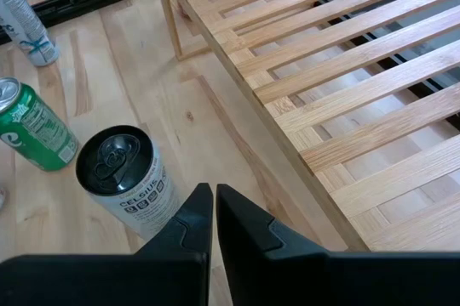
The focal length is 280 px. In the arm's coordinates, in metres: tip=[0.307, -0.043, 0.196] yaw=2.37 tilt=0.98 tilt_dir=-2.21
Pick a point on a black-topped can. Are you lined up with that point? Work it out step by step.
Black-topped can: pixel (123, 177)
Where the gripper would land if it went straight down: (242, 283)
Offset right in the image ~ -0.067 m
Offset up in the image ~ 0.041 m
Image right, in the arm's axes = (cos(yaw), sin(yaw)) = (cos(2.37), sin(2.37)) = (-0.717, 0.697)
Image up, in the arm's axes = (-sin(yaw), cos(yaw)) = (-0.697, -0.717)
Move = offset right * image right + offset up * image up = -0.067 * (-0.717, 0.697) + 0.041 * (-0.697, -0.717) = (0.019, -0.076) m
Goal = tip + move = (0.307, -0.043) + (0.019, -0.076) = (0.326, -0.119) m
Length of the move = sqrt(0.019**2 + (-0.076)**2) = 0.078 m
Lined up (within 0.02 m)? 0.078 >= 0.02, so no
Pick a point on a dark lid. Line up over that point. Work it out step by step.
Dark lid: pixel (115, 155)
Where the gripper would land if it went straight down: (242, 283)
Offset right in the image ~ -0.074 m
Offset up in the image ~ 0.058 m
Image right, in the arm's axes = (cos(yaw), sin(yaw)) = (cos(2.37), sin(2.37)) = (-0.717, 0.697)
Image up, in the arm's axes = (-sin(yaw), cos(yaw)) = (-0.697, -0.717)
Move = offset right * image right + offset up * image up = -0.074 * (-0.717, 0.697) + 0.058 * (-0.697, -0.717) = (0.013, -0.093) m
Goal = tip + move = (0.307, -0.043) + (0.013, -0.093) = (0.320, -0.136) m
Length of the move = sqrt(0.013**2 + (-0.093)**2) = 0.094 m
Lined up to begin with (within 0.02 m)? 0.094 >= 0.02, so no
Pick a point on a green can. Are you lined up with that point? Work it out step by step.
Green can: pixel (17, 115)
Where the gripper would land if it went straight down: (242, 283)
Offset right in the image ~ -0.216 m
Offset up in the image ~ 0.149 m
Image right, in the arm's axes = (cos(yaw), sin(yaw)) = (cos(2.37), sin(2.37)) = (-0.717, 0.697)
Image up, in the arm's axes = (-sin(yaw), cos(yaw)) = (-0.697, -0.717)
Move = offset right * image right + offset up * image up = -0.216 * (-0.717, 0.697) + 0.149 * (-0.697, -0.717) = (0.051, -0.257) m
Goal = tip + move = (0.307, -0.043) + (0.051, -0.257) = (0.358, -0.300) m
Length of the move = sqrt(0.051**2 + (-0.257)**2) = 0.262 m
Lined up (within 0.02 m)? 0.262 >= 0.02, so no
